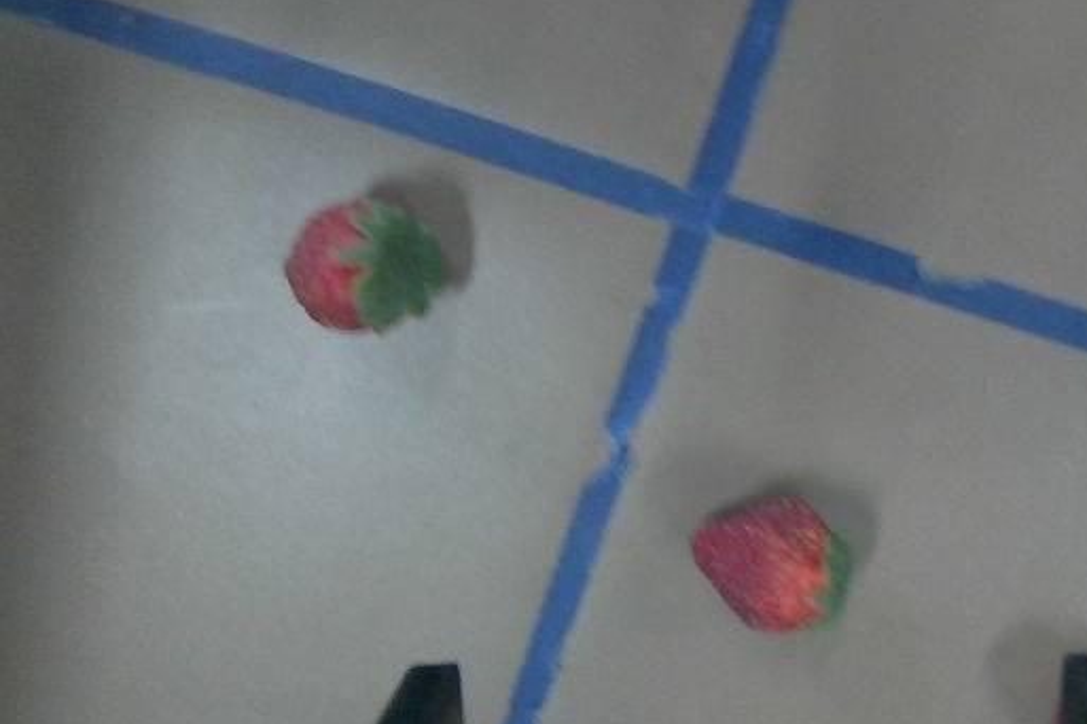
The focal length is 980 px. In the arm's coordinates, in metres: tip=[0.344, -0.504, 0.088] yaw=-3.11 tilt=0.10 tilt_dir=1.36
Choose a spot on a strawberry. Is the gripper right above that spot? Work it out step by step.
Strawberry: at (365, 263)
Going straight down, the gripper lands at: (741, 482)
Offset right in the picture ≈ -0.080 m
Offset up in the picture ≈ 0.063 m
Picture right, in the arm's axes = (cos(yaw), sin(yaw)) = (cos(-3.11), sin(-3.11)) = (-1.000, -0.032)
Picture up, in the arm's axes = (-sin(yaw), cos(yaw)) = (0.032, -1.000)
Move = offset right × picture right + offset up × picture up = -0.080 × (-1.000, -0.032) + 0.063 × (0.032, -1.000) = (0.082, -0.060) m
Target = tip + move = (0.344, -0.504) + (0.082, -0.060) = (0.426, -0.564) m
Length of the move = √(0.082² + (-0.060)²) = 0.102 m
Lined up (within 0.02 m)? 0.102 ≥ 0.02, so no
